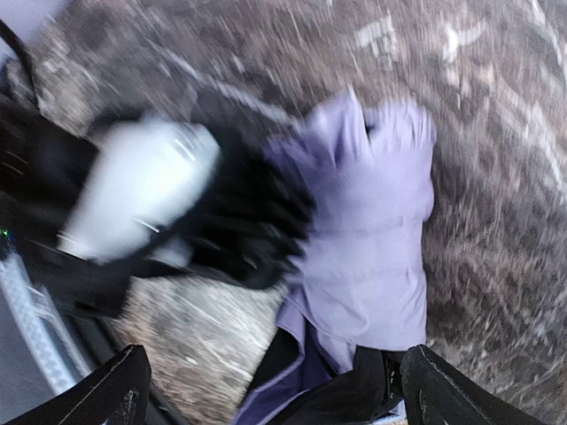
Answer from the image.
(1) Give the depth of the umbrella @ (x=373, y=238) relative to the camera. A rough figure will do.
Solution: Approximately 5 in.
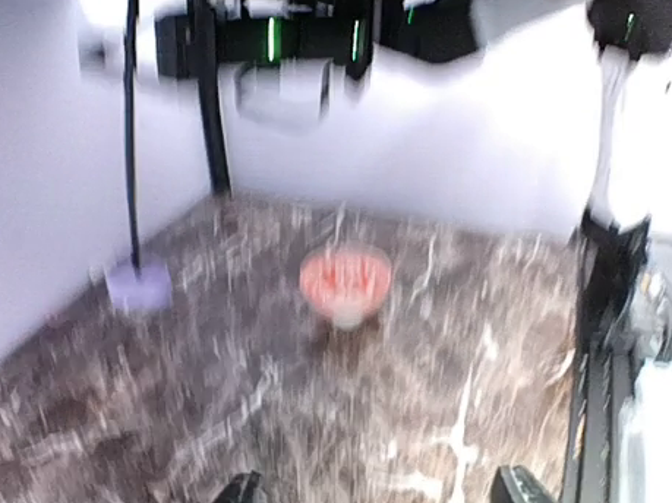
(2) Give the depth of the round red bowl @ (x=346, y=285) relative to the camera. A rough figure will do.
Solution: Approximately 27 in.
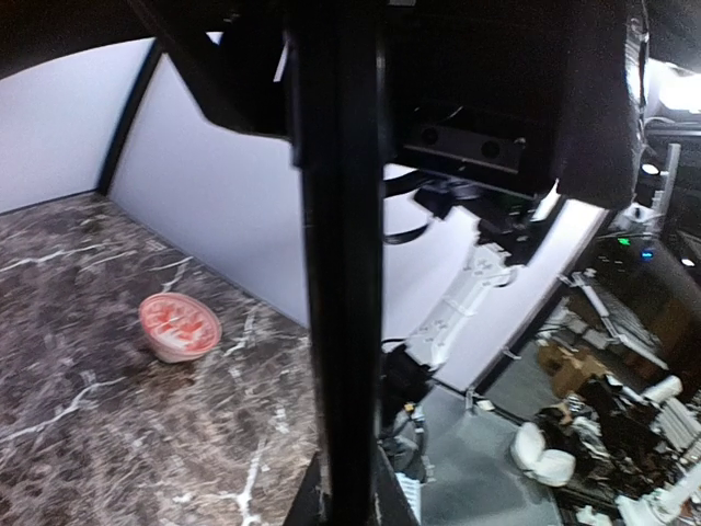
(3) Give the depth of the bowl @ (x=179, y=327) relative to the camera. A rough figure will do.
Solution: Approximately 20 in.
